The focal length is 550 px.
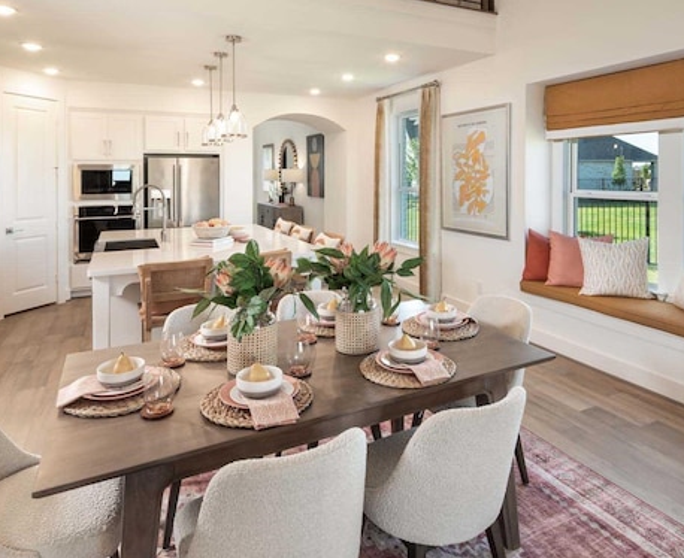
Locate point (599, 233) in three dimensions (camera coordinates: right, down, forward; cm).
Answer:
(217, -38, 452)

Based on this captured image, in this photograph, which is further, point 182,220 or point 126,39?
point 182,220

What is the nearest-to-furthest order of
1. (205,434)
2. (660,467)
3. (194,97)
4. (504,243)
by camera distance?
(205,434)
(660,467)
(504,243)
(194,97)

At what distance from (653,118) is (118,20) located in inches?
149

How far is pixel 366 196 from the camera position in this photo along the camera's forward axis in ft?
24.4

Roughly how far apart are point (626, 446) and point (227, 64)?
182 inches

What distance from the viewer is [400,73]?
571 cm

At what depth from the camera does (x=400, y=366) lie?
1.86m

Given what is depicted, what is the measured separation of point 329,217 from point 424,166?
2.56m

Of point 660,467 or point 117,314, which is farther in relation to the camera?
point 117,314

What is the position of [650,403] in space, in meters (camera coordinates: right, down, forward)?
(1.99, 0.80, 3.43)

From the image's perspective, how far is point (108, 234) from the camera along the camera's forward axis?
5.09 m

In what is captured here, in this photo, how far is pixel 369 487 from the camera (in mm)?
1696

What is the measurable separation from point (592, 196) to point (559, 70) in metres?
1.06

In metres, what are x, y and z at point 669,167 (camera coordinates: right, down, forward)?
(2.34, -0.79, 3.80)

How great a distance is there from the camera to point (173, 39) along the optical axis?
170 inches

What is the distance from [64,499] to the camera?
1629 mm

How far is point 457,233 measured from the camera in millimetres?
5648

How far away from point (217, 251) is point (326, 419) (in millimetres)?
2786

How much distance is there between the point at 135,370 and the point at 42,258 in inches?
201

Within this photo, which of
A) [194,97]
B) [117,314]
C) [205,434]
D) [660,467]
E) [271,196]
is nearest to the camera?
[205,434]

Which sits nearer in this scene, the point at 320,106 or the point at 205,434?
the point at 205,434

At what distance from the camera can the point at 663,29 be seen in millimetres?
3473
